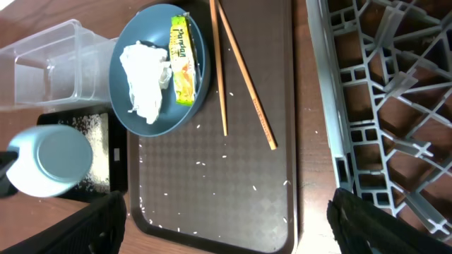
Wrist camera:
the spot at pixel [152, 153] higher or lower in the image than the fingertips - higher
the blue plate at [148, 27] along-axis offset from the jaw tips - 34.3 centimetres
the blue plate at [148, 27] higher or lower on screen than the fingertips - higher
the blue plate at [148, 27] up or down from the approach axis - up
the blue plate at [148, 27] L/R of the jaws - left
